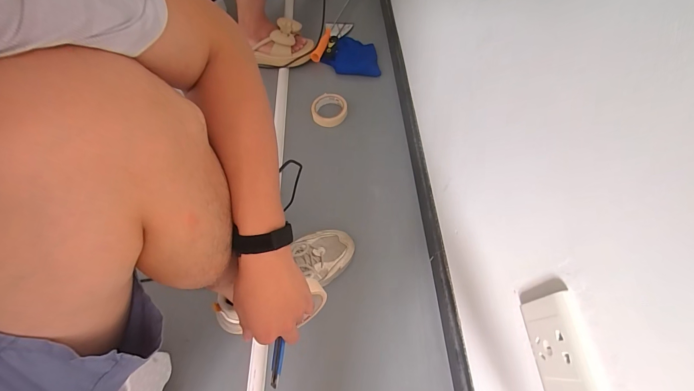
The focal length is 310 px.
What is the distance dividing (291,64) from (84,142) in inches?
33.51

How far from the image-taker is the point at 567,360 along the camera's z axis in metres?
0.267

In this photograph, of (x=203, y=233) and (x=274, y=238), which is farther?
(x=274, y=238)

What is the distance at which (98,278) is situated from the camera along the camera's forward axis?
23.0 cm

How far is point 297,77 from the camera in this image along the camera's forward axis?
97.8 cm

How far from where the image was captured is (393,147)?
100.1cm

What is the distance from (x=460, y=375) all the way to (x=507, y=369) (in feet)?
0.320

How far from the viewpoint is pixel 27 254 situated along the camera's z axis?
0.193 metres

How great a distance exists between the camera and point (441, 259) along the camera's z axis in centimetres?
62.6

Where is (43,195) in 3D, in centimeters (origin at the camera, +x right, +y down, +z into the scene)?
(-17.4, 0.0, 18.0)

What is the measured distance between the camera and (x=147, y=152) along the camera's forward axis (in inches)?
8.35

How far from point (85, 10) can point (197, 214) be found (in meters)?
0.153

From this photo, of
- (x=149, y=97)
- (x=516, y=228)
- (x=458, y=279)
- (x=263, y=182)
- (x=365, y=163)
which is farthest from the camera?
(x=365, y=163)

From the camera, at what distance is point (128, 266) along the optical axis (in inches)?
9.65

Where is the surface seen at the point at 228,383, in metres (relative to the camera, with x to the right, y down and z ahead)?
(-0.220, 0.348, 0.583)

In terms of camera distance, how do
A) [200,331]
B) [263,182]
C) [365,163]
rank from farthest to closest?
[365,163]
[200,331]
[263,182]

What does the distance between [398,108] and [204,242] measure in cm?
78.8

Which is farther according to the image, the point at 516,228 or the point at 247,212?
the point at 516,228

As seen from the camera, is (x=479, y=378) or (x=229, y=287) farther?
(x=479, y=378)

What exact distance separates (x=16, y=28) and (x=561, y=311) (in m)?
0.419

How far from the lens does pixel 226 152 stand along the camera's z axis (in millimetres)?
324

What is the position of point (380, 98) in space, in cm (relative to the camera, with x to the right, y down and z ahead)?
(10.2, -29.5, 95.9)
